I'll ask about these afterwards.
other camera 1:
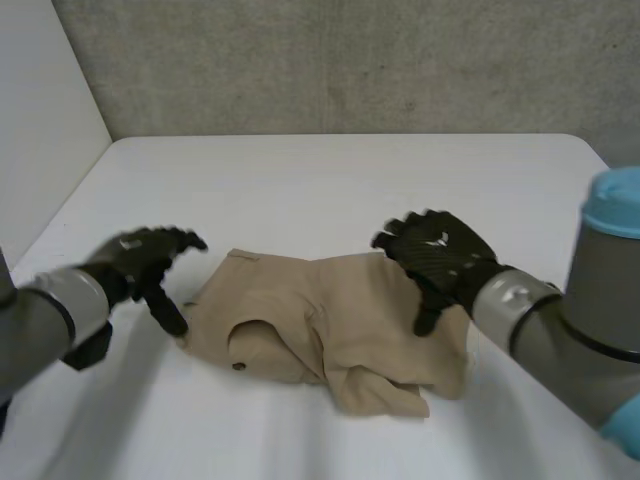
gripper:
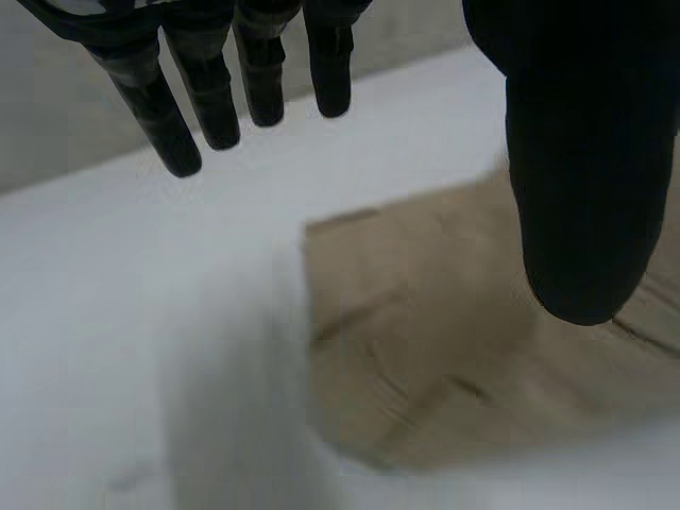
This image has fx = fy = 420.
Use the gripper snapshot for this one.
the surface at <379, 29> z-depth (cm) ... 74
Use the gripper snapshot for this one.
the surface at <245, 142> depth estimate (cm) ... 61
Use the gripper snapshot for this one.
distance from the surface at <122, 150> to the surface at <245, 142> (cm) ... 20
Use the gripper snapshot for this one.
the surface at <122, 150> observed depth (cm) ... 65
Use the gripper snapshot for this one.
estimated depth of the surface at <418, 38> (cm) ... 78
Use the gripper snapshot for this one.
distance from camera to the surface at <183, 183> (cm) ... 55
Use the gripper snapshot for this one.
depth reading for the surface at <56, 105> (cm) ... 59
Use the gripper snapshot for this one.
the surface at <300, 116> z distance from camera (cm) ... 66
